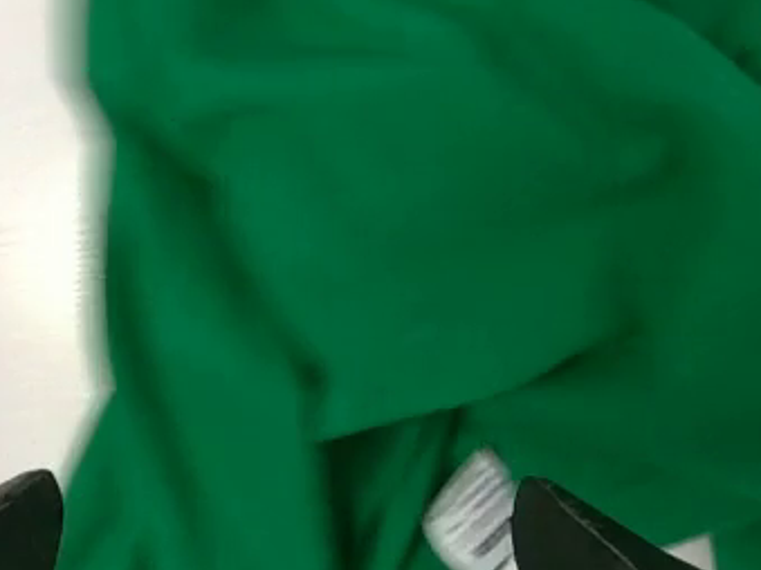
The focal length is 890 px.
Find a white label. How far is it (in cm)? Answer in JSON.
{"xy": [477, 519], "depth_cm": 26.9}
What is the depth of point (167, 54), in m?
0.242
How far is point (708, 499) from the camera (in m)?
0.226
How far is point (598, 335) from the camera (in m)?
0.221
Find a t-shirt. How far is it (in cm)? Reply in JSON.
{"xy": [477, 191], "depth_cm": 21.9}
